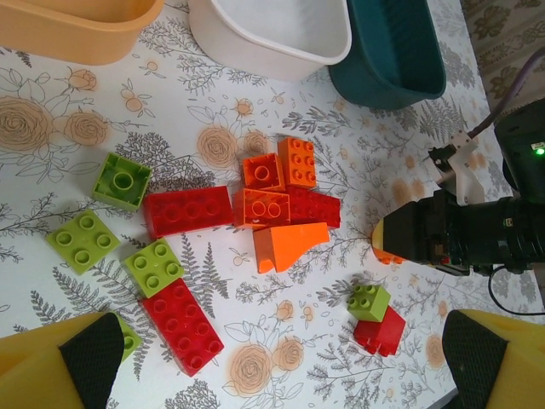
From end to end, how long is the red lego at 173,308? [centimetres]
6.1 centimetres

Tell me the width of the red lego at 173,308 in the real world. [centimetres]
3.2 centimetres

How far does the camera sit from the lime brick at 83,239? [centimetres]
21.3 centimetres

